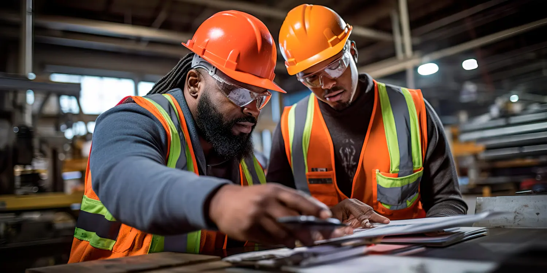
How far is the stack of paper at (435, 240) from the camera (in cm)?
105.4
